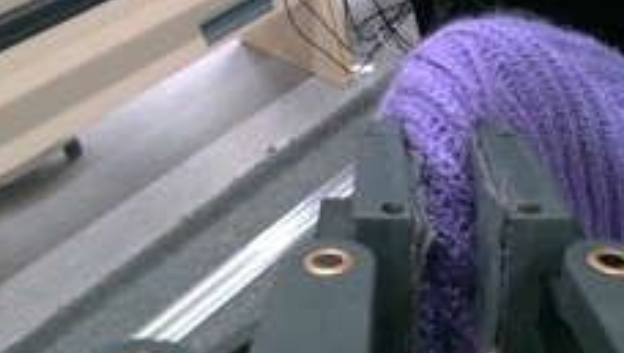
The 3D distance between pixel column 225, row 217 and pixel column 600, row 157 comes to 1.39 metres.
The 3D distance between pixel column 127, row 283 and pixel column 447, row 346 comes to 1.40 metres.
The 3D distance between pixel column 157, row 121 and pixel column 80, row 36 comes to 0.61 metres.
